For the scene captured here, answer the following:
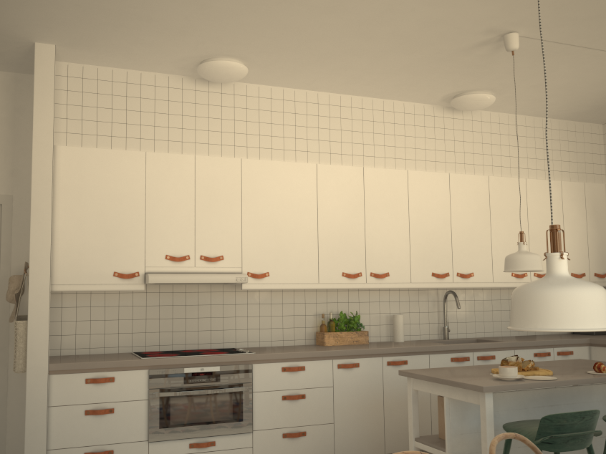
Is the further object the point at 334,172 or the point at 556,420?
the point at 334,172

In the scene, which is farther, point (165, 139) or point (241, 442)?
point (165, 139)

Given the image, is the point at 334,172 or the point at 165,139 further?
the point at 334,172

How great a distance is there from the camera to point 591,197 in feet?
19.3

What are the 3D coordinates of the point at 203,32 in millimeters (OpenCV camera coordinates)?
(-600, -1167, 3828)

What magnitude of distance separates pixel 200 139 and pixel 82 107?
0.82m

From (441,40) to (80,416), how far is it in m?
3.22

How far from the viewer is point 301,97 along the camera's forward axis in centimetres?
490

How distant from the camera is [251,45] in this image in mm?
4038

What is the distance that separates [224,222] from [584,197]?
11.2ft

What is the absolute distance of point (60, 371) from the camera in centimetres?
383

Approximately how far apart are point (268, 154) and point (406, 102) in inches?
51.6

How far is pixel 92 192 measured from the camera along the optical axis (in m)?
4.22

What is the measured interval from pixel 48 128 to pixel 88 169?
1.37 feet

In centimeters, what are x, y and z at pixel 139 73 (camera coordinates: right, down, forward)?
(-114, -107, 444)

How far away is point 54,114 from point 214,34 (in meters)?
1.23

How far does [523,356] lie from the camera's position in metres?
5.13

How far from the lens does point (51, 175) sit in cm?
388

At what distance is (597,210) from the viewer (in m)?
5.91

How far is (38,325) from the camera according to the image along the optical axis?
375cm

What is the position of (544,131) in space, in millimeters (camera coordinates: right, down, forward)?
(2175, -862, 5774)

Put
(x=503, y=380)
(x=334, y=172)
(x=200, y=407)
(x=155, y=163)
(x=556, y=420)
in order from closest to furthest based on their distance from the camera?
(x=556, y=420)
(x=503, y=380)
(x=200, y=407)
(x=155, y=163)
(x=334, y=172)

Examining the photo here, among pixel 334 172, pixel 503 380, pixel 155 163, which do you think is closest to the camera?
pixel 503 380
